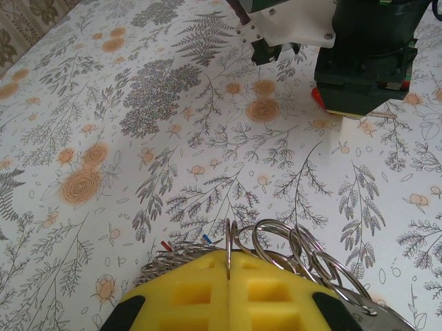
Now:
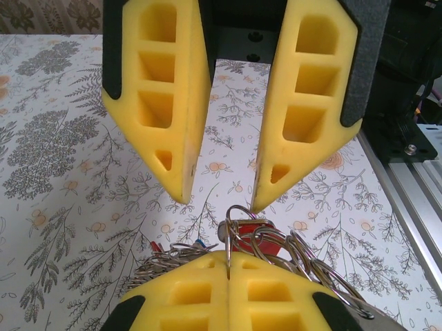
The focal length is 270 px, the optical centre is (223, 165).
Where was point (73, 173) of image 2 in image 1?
[177, 118]
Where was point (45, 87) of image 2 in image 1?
[155, 37]
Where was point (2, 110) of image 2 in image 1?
[119, 58]
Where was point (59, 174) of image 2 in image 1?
[164, 118]
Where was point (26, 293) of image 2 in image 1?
[137, 217]
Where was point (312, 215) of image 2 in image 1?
[437, 190]
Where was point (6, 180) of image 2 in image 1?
[122, 119]
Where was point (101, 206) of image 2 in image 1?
[201, 151]
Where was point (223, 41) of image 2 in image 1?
moved
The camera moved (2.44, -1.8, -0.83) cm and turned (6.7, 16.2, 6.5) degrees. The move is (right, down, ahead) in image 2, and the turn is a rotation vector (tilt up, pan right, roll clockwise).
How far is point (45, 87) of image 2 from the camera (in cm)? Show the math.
Match in image 1: (155, 37)
Lens distortion: small
Without the rotation = (155, 37) rotated by (-6.7, -16.2, -6.5) degrees = (57, 74)
Shift in y = 74 − 87 = -13 px
Pixels from centre = 74 − 165 = -91 px
Depth = (focal length × move down − pixels from centre × move ahead) / shift = (270 × (-1.8) − (-91) × (-0.83)) / (-13) = (-486 − 75.53) / (-13) = -561.53 / (-13) = 43.2 cm
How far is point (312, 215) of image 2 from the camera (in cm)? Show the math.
Match in image 1: (437, 190)
Lens distortion: small
Without the rotation = (437, 190) rotated by (-6.7, -16.2, -6.5) degrees = (338, 199)
Shift in x = 338 − 312 = 26 px
Pixels from centre = 338 − 223 = 115 px
Depth = (focal length × move right − pixels from centre × move ahead) / shift = (270 × 2.44 − 115 × (-0.83)) / 26 = (658.8 − (-95.45)) / 26 = 754.25 / 26 = 29.0 cm
